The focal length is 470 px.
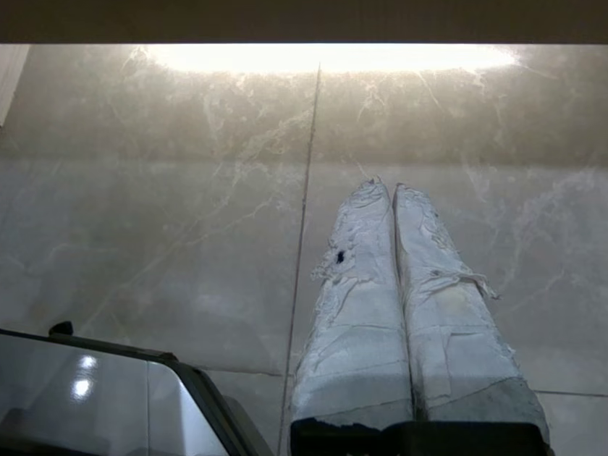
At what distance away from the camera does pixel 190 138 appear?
82.2 cm

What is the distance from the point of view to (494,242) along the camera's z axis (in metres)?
0.67

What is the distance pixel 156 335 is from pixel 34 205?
324 millimetres

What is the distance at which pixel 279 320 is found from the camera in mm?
688

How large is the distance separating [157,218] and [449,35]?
0.52 meters

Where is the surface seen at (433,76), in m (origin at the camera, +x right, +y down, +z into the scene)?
(0.220, -0.258, 0.783)

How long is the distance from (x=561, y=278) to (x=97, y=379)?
58.8cm

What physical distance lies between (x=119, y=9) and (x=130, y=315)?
0.42 metres

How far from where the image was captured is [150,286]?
743mm

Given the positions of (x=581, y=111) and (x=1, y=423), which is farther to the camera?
(x=581, y=111)

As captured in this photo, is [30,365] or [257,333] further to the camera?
[257,333]

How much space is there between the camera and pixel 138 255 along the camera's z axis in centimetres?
76.4

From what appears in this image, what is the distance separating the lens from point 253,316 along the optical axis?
69.7 centimetres

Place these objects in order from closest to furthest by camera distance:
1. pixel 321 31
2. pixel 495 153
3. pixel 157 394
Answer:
pixel 157 394 → pixel 321 31 → pixel 495 153

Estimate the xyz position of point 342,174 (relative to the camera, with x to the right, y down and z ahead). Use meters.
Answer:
(0.062, -0.086, 0.750)

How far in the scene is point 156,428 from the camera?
438 mm

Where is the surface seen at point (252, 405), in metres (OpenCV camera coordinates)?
(-0.069, 0.244, 0.655)

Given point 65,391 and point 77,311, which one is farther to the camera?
point 77,311

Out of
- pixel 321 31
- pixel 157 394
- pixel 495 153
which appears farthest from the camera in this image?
pixel 495 153

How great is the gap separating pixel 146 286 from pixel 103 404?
0.31m

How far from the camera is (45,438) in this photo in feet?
1.47

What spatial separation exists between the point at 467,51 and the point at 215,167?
0.48m

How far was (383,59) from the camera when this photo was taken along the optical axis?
81.0 centimetres
